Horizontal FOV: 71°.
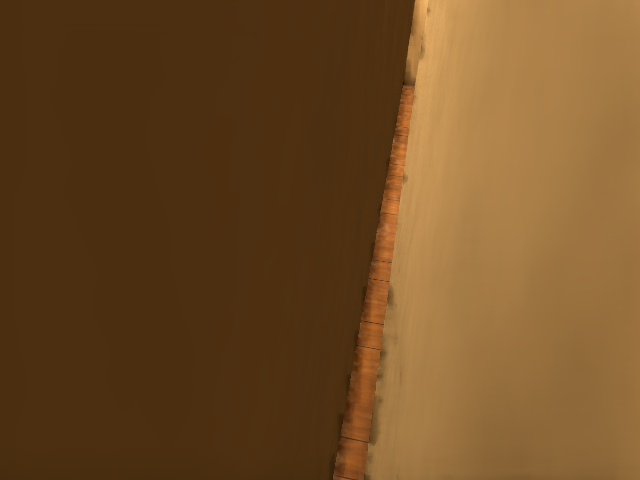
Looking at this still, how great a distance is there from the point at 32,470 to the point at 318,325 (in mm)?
387

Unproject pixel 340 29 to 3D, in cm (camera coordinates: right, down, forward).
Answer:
(1.5, -15.1, 32.3)

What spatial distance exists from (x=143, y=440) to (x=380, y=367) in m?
1.47

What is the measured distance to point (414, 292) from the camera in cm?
57.9

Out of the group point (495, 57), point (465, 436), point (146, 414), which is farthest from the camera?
point (495, 57)

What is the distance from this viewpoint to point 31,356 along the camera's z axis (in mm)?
74

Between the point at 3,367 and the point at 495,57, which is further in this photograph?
the point at 495,57

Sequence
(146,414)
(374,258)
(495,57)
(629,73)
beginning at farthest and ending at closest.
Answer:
(374,258) → (495,57) → (146,414) → (629,73)

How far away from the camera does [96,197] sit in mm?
85

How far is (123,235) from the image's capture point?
0.312ft

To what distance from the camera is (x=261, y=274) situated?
21.0cm

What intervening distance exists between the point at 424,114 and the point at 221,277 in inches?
40.28

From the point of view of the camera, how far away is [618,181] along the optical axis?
0.10 meters

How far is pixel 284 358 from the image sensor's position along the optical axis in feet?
0.98

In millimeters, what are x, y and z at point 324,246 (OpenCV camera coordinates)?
(4, 6, 414)

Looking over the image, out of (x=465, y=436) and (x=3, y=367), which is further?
(x=465, y=436)

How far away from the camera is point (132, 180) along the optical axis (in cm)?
9.5

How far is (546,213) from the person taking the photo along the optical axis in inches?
5.32

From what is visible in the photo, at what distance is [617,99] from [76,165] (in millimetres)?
112

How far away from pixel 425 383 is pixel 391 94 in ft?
4.32

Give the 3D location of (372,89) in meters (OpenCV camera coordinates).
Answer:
(0.080, -0.229, 0.689)

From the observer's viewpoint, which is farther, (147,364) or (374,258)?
(374,258)

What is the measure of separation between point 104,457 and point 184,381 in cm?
3.9
